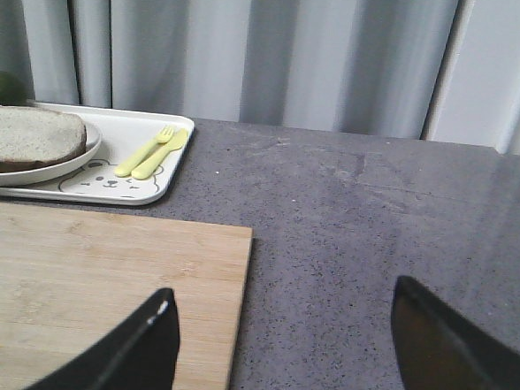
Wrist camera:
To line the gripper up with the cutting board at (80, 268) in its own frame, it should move 180 mm to the left and 123 mm down.
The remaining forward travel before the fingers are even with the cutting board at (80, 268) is 238 mm.
